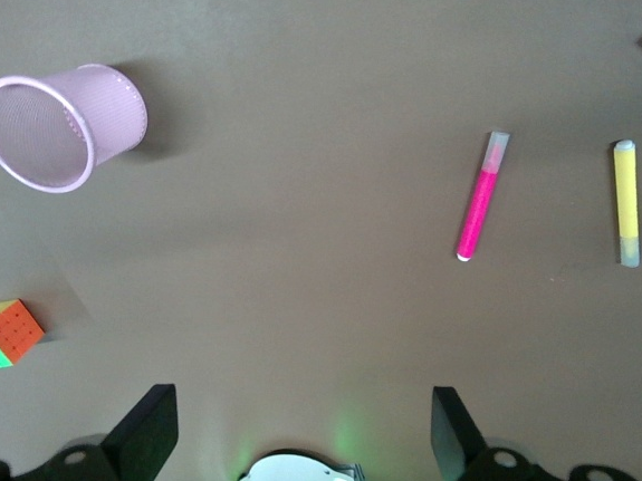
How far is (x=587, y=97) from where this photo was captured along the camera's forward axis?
362mm

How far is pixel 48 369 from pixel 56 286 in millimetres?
161

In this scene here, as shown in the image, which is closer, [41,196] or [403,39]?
[403,39]

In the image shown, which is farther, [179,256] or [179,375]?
[179,375]

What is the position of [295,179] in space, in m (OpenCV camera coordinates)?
(-0.025, -0.060, 0.429)

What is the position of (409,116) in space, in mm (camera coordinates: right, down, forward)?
(79, -111, 387)

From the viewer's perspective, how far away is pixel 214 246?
478 millimetres

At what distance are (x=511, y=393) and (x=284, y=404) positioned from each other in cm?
29.9

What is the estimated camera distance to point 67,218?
483 mm

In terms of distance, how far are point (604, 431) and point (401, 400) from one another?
268 millimetres

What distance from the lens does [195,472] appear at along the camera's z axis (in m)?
0.695

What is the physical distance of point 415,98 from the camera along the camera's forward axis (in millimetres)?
379

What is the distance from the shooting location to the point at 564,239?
0.426m

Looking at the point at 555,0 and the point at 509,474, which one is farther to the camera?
the point at 555,0

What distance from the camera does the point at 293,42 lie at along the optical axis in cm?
37.0

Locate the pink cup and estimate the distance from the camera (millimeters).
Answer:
(61, 124), 413 millimeters

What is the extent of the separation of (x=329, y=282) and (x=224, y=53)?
0.829 feet

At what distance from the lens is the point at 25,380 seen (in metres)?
0.628
